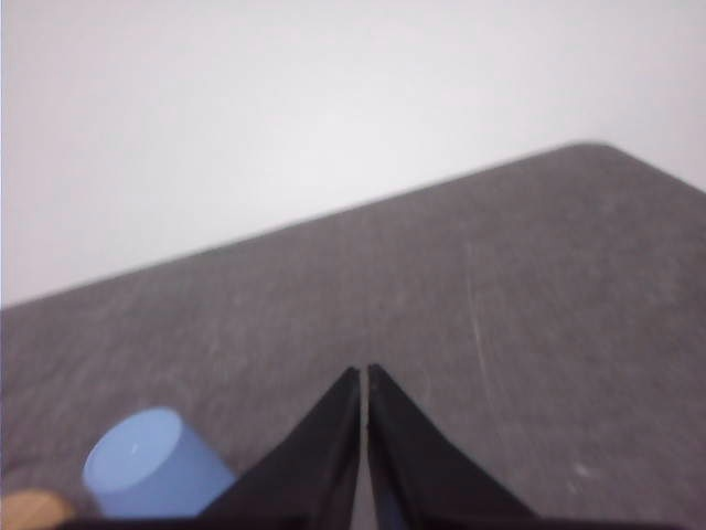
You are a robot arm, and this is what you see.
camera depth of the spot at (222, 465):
31.7 cm.
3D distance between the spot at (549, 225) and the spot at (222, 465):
43.5 cm.
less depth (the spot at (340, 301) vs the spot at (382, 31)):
The spot at (340, 301).
